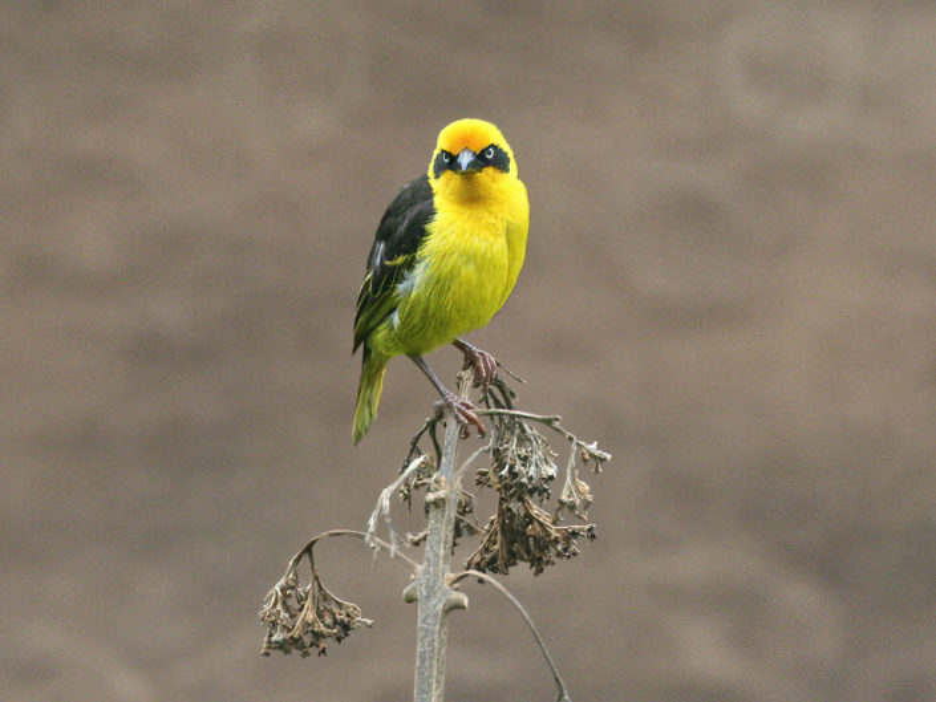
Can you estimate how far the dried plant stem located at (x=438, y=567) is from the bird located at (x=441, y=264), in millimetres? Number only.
152
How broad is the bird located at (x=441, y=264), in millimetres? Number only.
61
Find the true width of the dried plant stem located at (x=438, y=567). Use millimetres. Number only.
9
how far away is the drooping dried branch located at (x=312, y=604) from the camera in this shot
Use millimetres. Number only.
519
